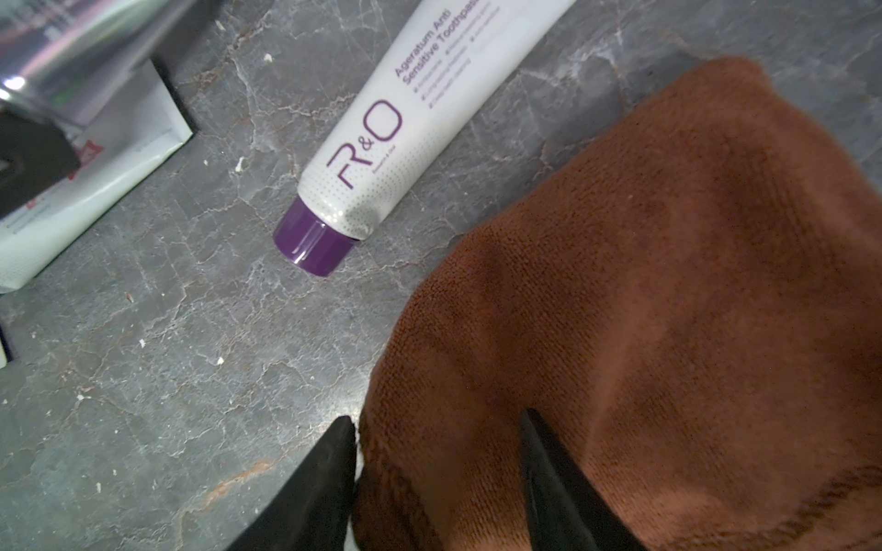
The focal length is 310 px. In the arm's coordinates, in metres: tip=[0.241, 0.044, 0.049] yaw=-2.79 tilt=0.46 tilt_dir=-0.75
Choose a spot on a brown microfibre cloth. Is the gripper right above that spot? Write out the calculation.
Brown microfibre cloth: at (663, 305)
Going straight down, the gripper lands at: (436, 445)
Gap right in the picture ≈ 0.070 m
Gap up in the picture ≈ 0.040 m
Picture right, in the arm's axes = (cos(yaw), sin(yaw)) = (cos(-2.79), sin(-2.79)) = (-0.939, -0.344)
Picture up, in the arm's axes = (-sin(yaw), cos(yaw)) = (0.344, -0.939)
Move = gap right × picture right + gap up × picture up = 0.070 × (-0.939, -0.344) + 0.040 × (0.344, -0.939) = (-0.052, -0.062) m
Goal = tip + move = (0.241, 0.044) + (-0.052, -0.062) = (0.189, -0.018) m
Length of the move = √((-0.052)² + (-0.062)²) = 0.081 m
Lined up (within 0.02 m)? 0.081 ≥ 0.02, so no
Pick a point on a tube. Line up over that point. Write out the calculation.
Tube: at (460, 44)
Going straight down, the gripper lands at: (436, 445)
Gap right in the picture ≈ 0.003 m
Gap up in the picture ≈ 0.120 m
Picture right, in the arm's axes = (cos(yaw), sin(yaw)) = (cos(-2.79), sin(-2.79)) = (-0.939, -0.344)
Picture up, in the arm's axes = (-sin(yaw), cos(yaw)) = (0.344, -0.939)
Move = gap right × picture right + gap up × picture up = 0.003 × (-0.939, -0.344) + 0.120 × (0.344, -0.939) = (0.038, -0.114) m
Goal = tip + move = (0.241, 0.044) + (0.038, -0.114) = (0.279, -0.070) m
Length of the move = √(0.038² + (-0.114)²) = 0.120 m
Lined up to begin with (within 0.02 m)? 0.120 ≥ 0.02, so no
